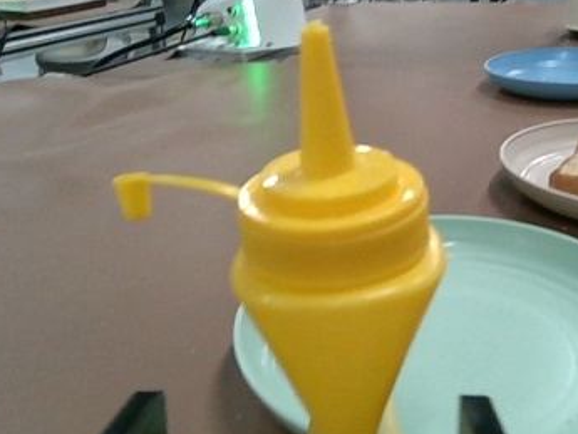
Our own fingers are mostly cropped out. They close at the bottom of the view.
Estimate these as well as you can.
Distance and direction, both horizontal and vertical, from the gripper's aim to the yellow squeeze bottle at pixel (339, 282), in mm? Positive means right and up.
Answer:
+7, +47
